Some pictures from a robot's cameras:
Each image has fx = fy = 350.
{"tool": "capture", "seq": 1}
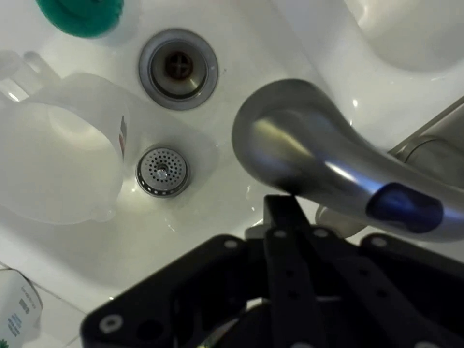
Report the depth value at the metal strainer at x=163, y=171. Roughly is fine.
Maybe 55 centimetres.
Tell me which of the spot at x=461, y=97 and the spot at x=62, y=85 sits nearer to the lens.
Looks like the spot at x=461, y=97.
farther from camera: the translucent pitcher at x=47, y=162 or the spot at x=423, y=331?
The translucent pitcher at x=47, y=162, it's more distant.
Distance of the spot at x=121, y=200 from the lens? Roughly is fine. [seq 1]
The camera is 55 centimetres from the spot at x=121, y=200.
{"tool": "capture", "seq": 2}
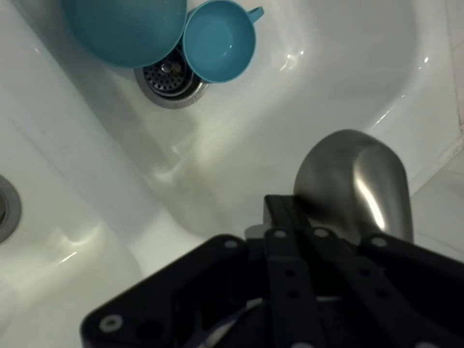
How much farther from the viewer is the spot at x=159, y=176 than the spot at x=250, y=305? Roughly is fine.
Close to 39 centimetres.
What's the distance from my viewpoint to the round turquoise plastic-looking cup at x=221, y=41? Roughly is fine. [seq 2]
The camera is 49 centimetres from the round turquoise plastic-looking cup at x=221, y=41.
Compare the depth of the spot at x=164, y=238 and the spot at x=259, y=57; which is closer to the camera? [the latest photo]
The spot at x=164, y=238, it seems.
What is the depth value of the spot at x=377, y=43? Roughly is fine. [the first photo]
Its depth is about 48 centimetres.
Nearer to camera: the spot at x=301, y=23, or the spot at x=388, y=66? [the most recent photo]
The spot at x=388, y=66 is closest.
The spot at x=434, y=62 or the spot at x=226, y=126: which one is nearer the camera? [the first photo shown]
The spot at x=434, y=62 is the nearer one.
